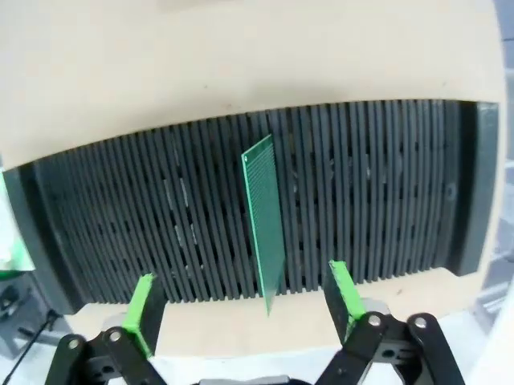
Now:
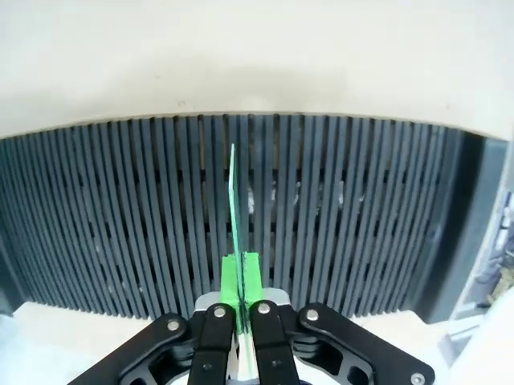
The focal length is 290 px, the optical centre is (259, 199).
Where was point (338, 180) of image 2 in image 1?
[364, 156]
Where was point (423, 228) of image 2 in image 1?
[440, 189]
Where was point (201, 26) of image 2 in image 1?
[235, 43]
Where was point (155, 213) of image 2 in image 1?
[215, 202]
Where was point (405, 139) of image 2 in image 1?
[412, 114]
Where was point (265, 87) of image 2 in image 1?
[294, 87]
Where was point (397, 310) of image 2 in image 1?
[429, 267]
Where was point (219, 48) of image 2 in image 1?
[252, 60]
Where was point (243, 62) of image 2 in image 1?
[273, 69]
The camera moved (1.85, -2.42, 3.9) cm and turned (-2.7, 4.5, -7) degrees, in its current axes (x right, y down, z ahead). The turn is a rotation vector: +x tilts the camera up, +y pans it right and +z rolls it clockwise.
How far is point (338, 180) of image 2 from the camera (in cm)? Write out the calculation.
Match in image 1: (364, 156)
Lens distortion: too large to triangulate
Depth ≈ 18.8 cm
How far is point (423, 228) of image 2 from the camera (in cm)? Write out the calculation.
Match in image 1: (440, 189)
Lens distortion: too large to triangulate
Depth ≈ 20.4 cm
